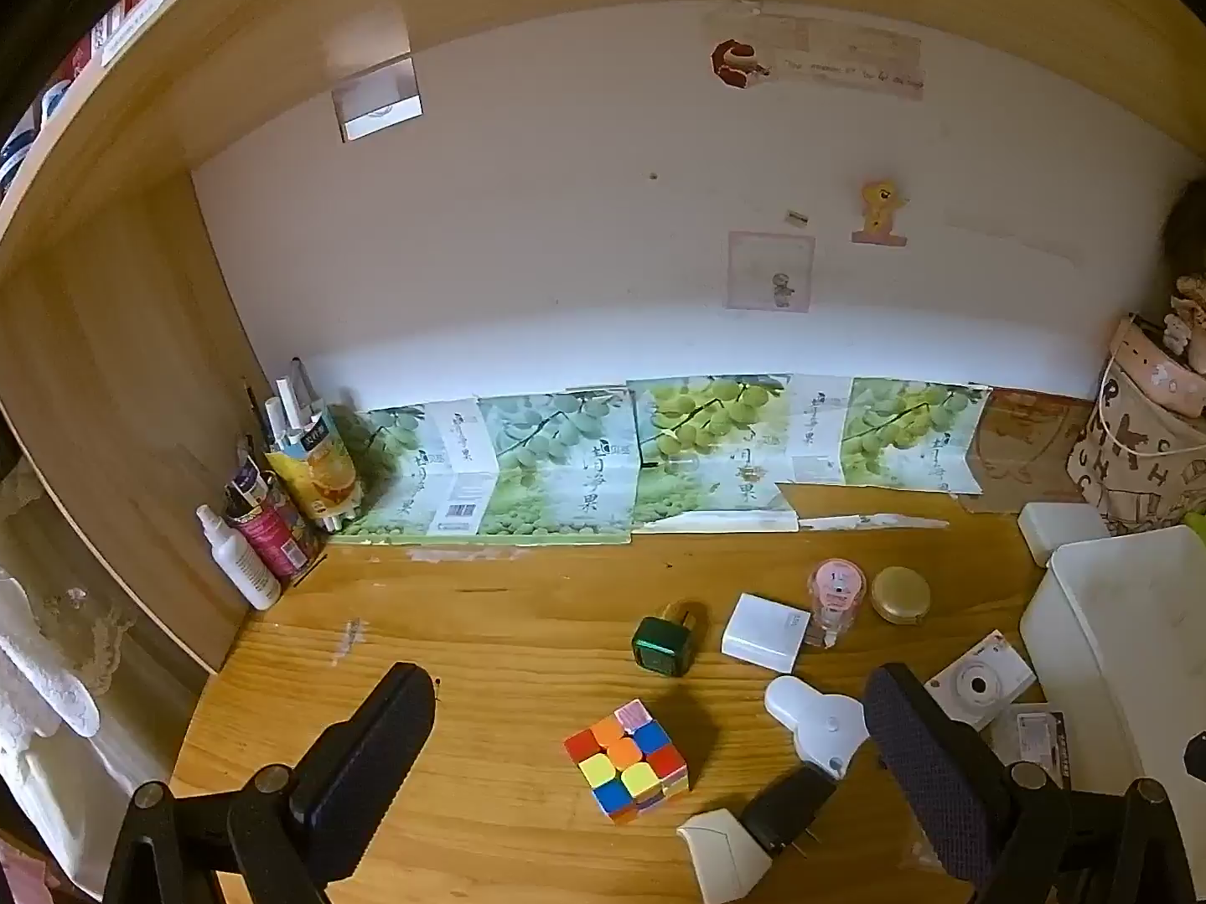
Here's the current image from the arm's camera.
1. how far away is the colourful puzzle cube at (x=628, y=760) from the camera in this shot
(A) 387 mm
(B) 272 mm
B
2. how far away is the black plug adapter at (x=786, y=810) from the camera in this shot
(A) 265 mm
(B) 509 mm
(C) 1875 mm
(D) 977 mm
A
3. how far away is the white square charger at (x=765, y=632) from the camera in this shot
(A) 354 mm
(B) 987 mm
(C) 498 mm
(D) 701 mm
A
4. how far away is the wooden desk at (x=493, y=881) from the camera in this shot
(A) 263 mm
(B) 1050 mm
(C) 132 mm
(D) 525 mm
A
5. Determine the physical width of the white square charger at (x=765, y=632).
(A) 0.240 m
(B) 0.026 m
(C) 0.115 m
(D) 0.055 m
D
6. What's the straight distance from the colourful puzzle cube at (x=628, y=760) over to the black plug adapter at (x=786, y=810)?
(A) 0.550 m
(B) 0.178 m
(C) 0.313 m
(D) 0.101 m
D
